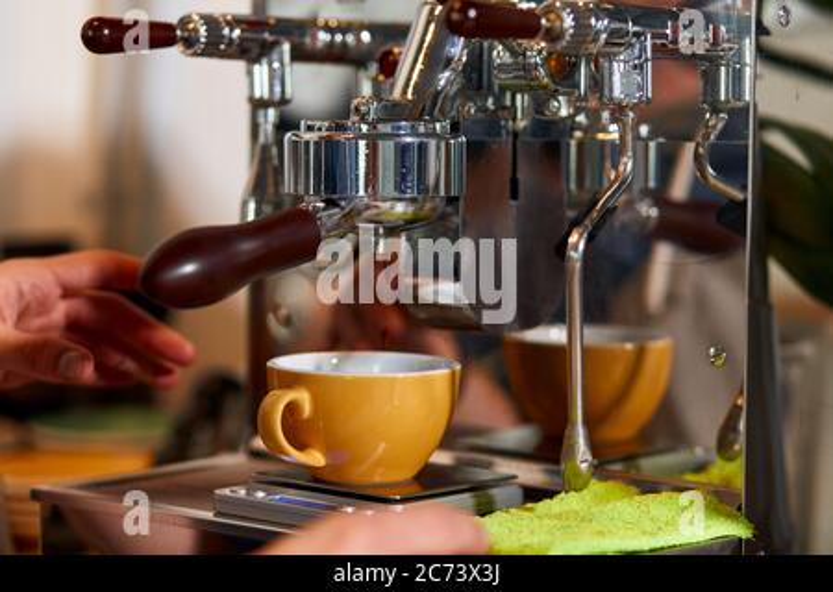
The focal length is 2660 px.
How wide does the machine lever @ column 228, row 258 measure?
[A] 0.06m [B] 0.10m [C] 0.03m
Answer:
C
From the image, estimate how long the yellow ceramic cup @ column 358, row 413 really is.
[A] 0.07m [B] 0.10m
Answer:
B
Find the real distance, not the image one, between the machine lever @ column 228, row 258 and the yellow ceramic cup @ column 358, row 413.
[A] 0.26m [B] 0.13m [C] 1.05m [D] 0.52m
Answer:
B
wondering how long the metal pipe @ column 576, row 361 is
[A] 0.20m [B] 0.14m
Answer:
A
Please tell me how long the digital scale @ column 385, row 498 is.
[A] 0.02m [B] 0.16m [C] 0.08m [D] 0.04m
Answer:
B
